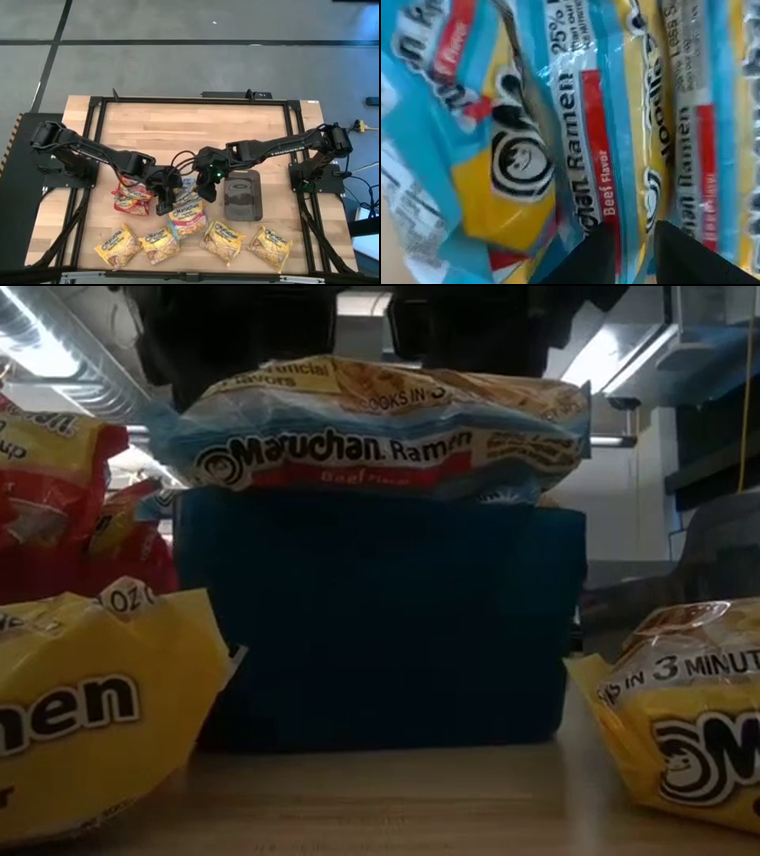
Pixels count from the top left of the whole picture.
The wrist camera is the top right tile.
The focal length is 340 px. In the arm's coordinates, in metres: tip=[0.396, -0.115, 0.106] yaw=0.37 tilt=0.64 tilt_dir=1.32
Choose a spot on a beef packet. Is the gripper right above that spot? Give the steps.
Beef packet: pixel (524, 161)
Going straight down, the gripper lands at: (632, 234)
Gap right in the picture: about -0.037 m
Gap up in the picture: about 0.019 m
Picture right, in the arm's axes = (cos(yaw), sin(yaw)) = (cos(0.37), sin(0.37)) = (0.932, 0.362)
Picture up, in the arm's axes = (-sin(yaw), cos(yaw)) = (-0.362, 0.932)
Move = gap right * picture right + gap up * picture up = -0.037 * (0.932, 0.362) + 0.019 * (-0.362, 0.932) = (-0.041, 0.004) m
Goal = tip + move = (0.396, -0.115) + (-0.041, 0.004) = (0.355, -0.111) m
Length of the move = sqrt((-0.041)^2 + 0.004^2) = 0.041 m
Lined up (within 0.02 m)? 0.041 >= 0.02, so no
